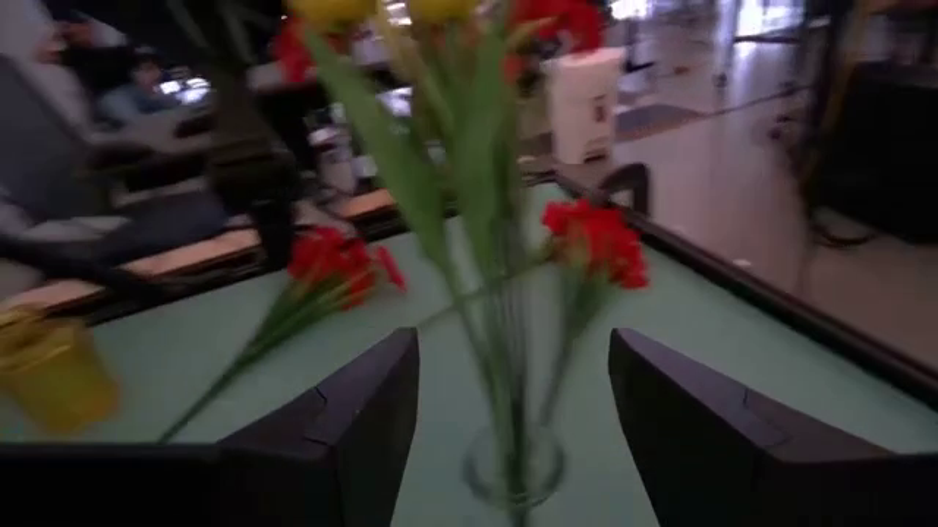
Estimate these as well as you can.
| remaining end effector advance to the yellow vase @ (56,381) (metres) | 0.215 |
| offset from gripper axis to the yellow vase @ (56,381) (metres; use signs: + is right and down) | [-0.335, 0.158] |
